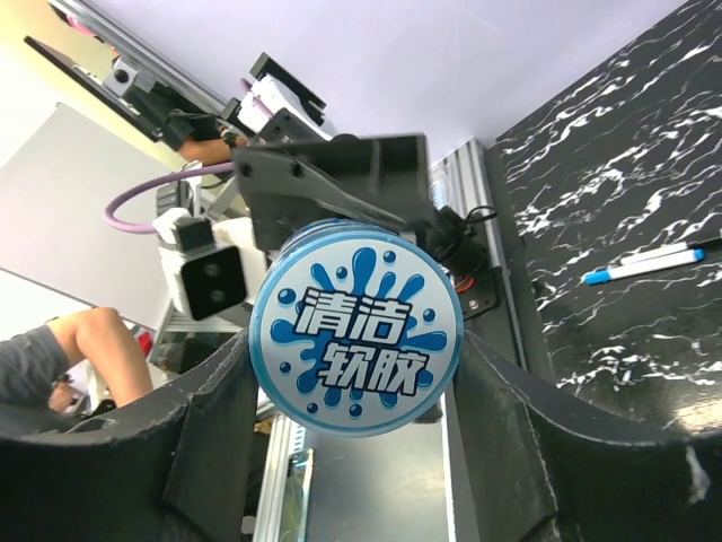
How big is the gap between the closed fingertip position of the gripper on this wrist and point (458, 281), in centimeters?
58.4

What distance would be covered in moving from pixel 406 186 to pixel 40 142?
8.229 feet

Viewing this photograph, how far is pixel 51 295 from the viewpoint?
2.061 meters

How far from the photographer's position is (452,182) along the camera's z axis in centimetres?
87.9

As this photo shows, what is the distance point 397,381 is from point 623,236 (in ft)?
1.730

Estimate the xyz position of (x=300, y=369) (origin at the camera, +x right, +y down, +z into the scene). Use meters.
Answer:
(-0.017, 0.024, 0.114)

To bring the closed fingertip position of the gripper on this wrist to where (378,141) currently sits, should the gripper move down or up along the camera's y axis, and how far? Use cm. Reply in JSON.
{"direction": "up", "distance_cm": 8.7}

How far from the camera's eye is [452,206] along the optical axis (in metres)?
0.840

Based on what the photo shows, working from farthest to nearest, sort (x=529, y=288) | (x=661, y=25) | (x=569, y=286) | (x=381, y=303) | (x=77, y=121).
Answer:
(x=77, y=121) > (x=661, y=25) > (x=529, y=288) > (x=569, y=286) > (x=381, y=303)

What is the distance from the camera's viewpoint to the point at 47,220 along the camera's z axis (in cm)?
200.8

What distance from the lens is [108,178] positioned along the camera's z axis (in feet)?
7.188

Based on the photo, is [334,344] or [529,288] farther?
[529,288]

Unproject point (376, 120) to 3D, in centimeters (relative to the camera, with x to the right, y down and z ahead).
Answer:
(2.1, -30.9, 87.6)

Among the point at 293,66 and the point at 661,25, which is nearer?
the point at 661,25

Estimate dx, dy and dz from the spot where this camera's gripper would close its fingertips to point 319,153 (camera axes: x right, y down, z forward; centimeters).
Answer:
(-2.2, -8.3, 7.9)

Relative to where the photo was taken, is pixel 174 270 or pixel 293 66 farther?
pixel 293 66

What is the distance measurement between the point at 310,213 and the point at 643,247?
45.5cm

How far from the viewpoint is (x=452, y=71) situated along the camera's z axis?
2.582 ft

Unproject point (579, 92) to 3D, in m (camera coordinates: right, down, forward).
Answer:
(0.357, -0.307, 0.731)

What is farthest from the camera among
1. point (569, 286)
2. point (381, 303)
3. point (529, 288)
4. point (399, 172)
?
point (529, 288)

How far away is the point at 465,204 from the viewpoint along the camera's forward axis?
2.681ft

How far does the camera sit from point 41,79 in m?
2.210

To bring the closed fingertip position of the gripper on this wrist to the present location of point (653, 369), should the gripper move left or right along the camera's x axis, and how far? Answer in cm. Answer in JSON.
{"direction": "right", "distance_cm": 30.1}

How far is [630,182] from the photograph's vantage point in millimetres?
578

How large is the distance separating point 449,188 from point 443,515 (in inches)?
33.08

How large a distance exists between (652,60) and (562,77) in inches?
5.80

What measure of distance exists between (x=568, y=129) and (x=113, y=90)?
0.787m
